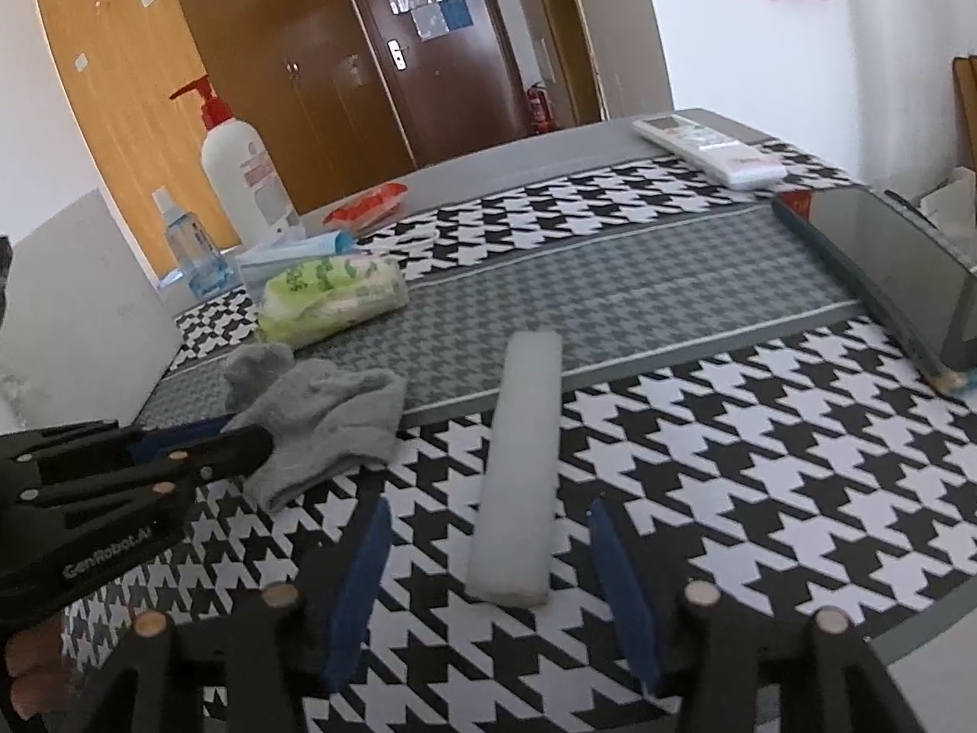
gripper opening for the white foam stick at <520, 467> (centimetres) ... 2.3
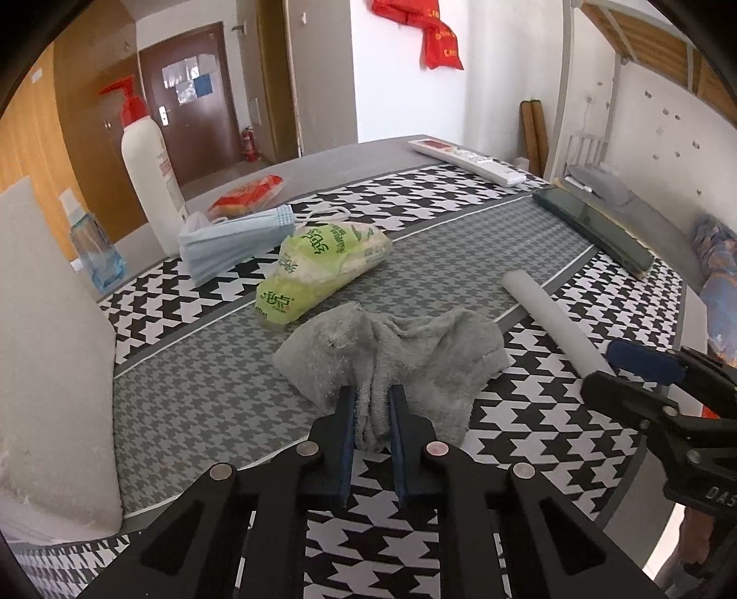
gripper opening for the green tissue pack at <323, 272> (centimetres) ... 4.1
